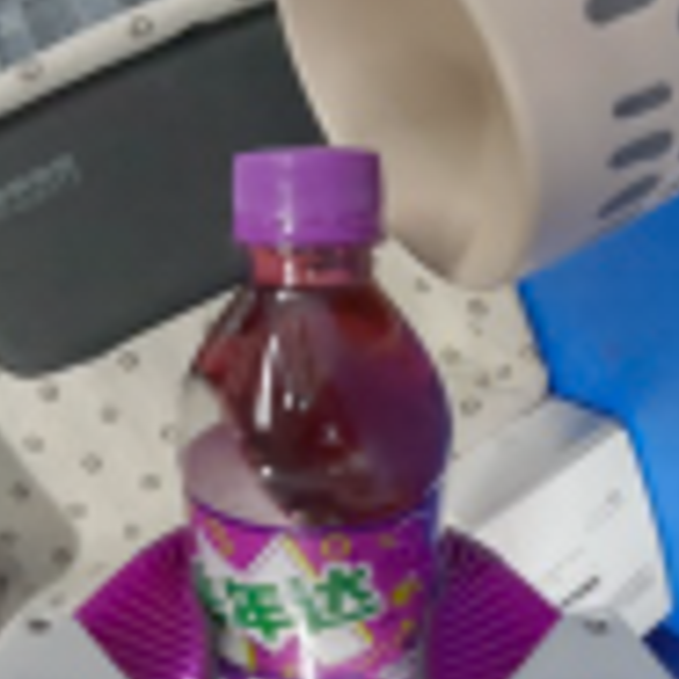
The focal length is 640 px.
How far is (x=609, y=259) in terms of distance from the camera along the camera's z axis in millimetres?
225

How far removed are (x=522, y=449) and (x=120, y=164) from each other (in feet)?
0.728

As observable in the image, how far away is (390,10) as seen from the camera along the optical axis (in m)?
0.148

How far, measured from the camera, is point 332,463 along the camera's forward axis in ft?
0.323

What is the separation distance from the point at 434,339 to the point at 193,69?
0.216 m

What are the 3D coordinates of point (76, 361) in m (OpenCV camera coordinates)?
(-0.108, 0.011, 0.249)

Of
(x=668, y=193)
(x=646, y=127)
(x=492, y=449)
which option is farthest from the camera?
(x=492, y=449)

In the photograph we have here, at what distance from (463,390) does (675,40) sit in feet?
0.870

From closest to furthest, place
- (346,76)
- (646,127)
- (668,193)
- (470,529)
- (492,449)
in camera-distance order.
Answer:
(646,127), (668,193), (346,76), (470,529), (492,449)

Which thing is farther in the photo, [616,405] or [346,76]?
[616,405]

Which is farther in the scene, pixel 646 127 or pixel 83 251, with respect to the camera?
pixel 83 251

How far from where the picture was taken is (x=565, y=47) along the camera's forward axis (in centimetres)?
8.4

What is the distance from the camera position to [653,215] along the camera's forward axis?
189 mm

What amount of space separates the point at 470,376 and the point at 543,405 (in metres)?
0.047

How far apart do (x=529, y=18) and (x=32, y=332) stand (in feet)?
0.723

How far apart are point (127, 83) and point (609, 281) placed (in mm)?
207

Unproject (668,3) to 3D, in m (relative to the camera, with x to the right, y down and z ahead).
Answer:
(0.056, -0.054, 0.086)

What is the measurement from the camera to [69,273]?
0.237m

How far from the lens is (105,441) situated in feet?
1.092

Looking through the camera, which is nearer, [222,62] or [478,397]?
[222,62]

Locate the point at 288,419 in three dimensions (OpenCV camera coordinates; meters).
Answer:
(-0.008, 0.012, 0.098)

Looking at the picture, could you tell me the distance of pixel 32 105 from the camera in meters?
0.227

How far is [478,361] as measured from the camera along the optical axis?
35.6 cm
